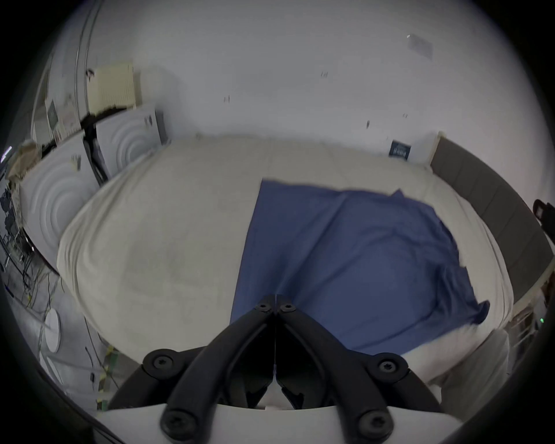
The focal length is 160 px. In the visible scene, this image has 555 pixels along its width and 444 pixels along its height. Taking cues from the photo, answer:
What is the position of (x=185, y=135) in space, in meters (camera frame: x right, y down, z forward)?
(-0.776, -0.731, 1.113)

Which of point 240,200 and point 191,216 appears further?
point 240,200

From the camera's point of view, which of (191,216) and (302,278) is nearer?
(302,278)

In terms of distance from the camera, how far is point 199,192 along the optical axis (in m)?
0.45

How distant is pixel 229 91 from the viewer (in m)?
0.86

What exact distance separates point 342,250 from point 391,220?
21.4 cm

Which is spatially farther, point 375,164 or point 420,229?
point 375,164

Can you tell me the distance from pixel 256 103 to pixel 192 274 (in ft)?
3.63

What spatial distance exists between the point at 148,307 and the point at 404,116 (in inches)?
60.20

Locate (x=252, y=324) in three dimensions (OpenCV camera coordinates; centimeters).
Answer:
(-1.3, 5.1, 7.2)

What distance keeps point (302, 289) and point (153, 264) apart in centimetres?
29.8

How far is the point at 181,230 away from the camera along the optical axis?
0.34m

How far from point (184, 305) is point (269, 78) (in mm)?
1203

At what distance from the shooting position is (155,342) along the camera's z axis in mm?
167

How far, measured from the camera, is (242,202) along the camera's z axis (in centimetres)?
42.1

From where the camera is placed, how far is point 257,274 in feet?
0.91

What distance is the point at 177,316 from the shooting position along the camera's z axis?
0.682 ft

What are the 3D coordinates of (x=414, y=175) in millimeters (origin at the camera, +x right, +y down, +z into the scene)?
(772, -271, 697)

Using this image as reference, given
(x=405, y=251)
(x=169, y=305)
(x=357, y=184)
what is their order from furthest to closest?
(x=357, y=184) → (x=405, y=251) → (x=169, y=305)

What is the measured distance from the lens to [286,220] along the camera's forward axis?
0.38 meters

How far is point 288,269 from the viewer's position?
289 mm

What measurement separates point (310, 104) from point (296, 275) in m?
1.06

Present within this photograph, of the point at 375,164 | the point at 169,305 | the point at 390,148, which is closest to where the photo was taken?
the point at 169,305
